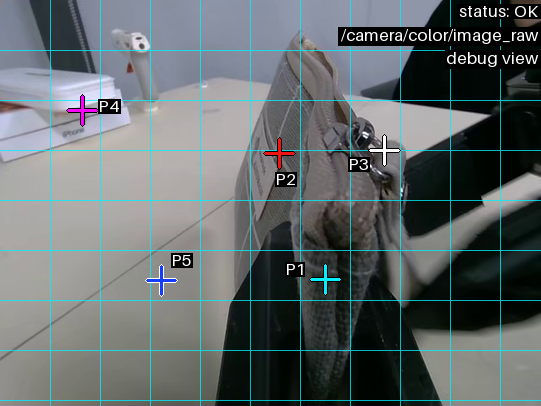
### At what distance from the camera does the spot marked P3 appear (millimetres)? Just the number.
73

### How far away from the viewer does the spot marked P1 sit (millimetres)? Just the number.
55

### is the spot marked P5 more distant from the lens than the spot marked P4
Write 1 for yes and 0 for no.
0

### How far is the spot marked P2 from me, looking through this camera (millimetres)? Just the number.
128

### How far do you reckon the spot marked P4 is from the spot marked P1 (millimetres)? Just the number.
506

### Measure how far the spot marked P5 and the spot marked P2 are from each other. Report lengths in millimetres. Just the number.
145

